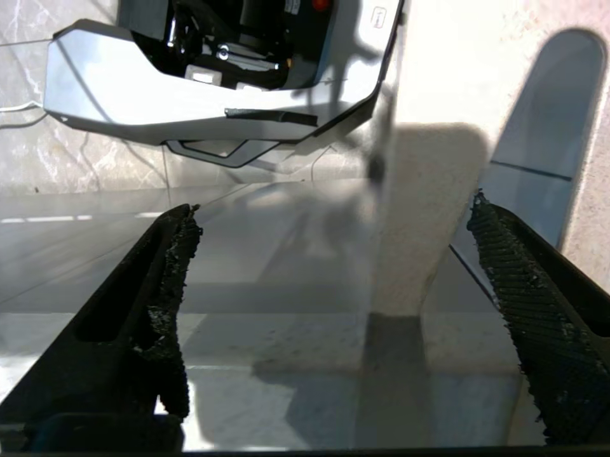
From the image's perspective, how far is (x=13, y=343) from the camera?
15.6cm

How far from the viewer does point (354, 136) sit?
2.966 feet

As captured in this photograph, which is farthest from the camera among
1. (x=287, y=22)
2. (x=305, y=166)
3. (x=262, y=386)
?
(x=305, y=166)

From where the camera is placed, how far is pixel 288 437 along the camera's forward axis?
14.2cm

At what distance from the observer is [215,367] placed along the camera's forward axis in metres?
0.138

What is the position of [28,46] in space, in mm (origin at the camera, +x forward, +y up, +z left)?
(969, 444, 676)

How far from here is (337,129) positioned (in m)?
0.796

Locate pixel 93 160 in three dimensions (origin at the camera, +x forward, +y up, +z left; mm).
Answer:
(1008, 171, 533)

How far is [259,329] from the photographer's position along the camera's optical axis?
0.515 feet

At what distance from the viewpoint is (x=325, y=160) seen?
91.5cm

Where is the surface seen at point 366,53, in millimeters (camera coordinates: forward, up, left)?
(672, 288, -99)

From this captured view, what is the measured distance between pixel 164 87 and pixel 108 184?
410 millimetres

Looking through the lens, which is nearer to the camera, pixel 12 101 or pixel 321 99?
pixel 321 99

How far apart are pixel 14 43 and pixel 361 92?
2.882 feet

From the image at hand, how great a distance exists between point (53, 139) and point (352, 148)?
2.453 ft

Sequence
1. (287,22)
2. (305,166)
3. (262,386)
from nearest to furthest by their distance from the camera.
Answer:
(262,386), (287,22), (305,166)

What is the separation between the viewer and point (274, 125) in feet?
2.358

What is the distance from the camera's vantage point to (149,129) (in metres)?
0.748

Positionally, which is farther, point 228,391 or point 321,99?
point 321,99

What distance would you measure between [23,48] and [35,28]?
2.26 inches

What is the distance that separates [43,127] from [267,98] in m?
0.664

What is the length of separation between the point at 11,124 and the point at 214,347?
115.8cm

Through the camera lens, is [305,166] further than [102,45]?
Yes
